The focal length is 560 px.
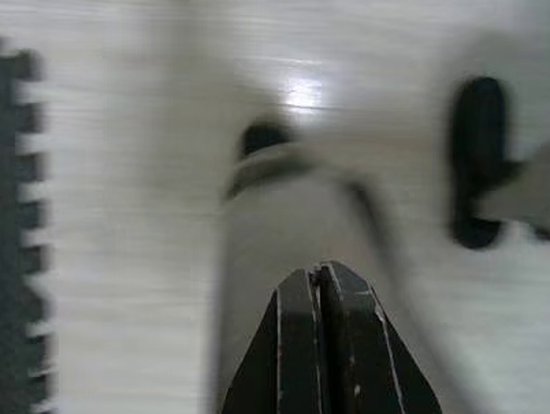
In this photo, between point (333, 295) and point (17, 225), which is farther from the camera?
point (17, 225)

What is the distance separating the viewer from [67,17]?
0.532 m

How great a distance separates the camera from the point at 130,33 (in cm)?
53.5

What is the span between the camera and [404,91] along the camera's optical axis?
1.816 feet

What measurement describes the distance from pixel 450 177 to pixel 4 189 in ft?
1.472

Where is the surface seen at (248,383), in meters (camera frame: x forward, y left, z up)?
(0.078, 0.004, -0.024)

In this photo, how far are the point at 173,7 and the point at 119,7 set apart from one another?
0.050m

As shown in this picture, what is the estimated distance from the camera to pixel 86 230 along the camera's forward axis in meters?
0.575

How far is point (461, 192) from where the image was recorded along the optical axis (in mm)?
547

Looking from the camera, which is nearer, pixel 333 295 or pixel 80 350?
pixel 333 295

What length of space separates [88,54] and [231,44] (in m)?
0.137

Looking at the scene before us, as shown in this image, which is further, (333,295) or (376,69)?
(376,69)

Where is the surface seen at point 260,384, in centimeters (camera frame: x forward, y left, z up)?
(7.6, 0.2, -2.4)

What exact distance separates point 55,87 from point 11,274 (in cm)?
19.8

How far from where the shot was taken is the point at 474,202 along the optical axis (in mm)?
535

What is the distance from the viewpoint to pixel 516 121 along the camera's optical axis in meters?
0.568

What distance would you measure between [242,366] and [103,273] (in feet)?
1.749

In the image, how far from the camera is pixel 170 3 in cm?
53.0

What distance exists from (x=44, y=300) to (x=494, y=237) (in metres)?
0.467

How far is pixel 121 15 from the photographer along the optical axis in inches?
20.93

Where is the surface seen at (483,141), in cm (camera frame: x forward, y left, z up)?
(52.1, -19.4, 6.1)
